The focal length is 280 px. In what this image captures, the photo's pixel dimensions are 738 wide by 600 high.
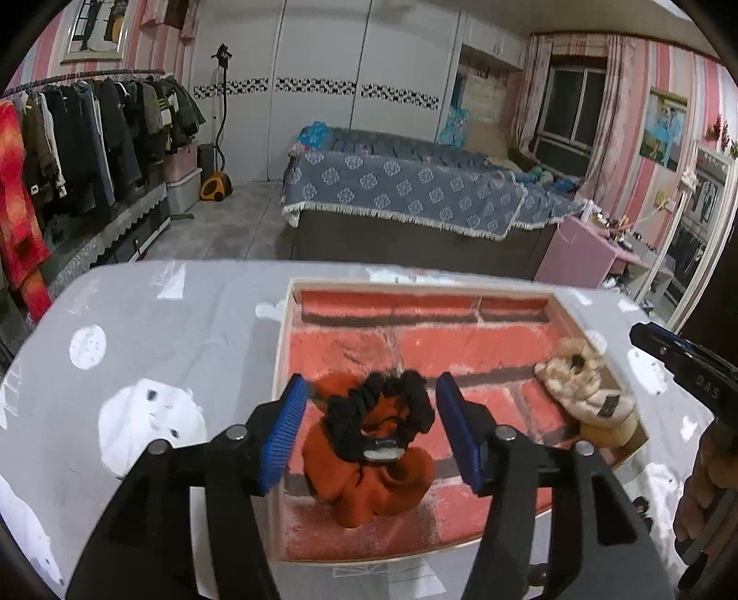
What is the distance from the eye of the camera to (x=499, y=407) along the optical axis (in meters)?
0.219

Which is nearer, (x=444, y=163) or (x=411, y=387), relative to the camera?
(x=411, y=387)

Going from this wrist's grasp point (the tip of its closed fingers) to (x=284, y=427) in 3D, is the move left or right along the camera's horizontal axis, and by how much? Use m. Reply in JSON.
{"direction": "left", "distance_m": 0.028}

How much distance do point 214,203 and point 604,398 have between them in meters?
3.010

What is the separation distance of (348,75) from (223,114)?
4.685ft

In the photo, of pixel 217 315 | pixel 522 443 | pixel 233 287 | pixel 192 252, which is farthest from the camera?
pixel 192 252

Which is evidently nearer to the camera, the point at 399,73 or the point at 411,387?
the point at 411,387

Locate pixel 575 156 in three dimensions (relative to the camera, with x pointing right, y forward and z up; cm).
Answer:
(212.8, 205.5, 150.9)

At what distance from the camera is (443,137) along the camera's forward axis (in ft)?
9.505

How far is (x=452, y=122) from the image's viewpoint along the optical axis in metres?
2.792

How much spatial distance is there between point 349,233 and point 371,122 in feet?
7.042

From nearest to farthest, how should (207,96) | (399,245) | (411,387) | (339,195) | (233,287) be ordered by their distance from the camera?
(411,387), (233,287), (339,195), (399,245), (207,96)

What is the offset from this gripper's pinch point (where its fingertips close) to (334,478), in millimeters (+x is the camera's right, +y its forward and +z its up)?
(-18, 1, -60)

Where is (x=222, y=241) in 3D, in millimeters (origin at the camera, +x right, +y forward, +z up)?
(-1076, 1857, 452)

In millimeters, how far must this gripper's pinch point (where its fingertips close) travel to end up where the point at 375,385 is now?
46

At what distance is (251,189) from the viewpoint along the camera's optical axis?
2770mm

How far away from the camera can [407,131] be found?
284.3 centimetres

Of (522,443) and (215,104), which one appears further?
(215,104)

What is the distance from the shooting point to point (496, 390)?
23.4 cm

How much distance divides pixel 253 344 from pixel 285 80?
3.255m

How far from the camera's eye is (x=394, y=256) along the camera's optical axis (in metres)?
1.526

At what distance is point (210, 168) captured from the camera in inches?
93.38

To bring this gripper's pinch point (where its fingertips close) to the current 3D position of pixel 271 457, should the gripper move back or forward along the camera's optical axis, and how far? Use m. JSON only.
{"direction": "back", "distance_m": 0.060}

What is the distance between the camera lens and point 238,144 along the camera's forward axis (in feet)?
8.527

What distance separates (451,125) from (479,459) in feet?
11.879

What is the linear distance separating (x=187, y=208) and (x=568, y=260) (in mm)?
3144

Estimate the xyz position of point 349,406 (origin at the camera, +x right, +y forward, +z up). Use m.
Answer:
(-0.011, 0.156, -0.060)
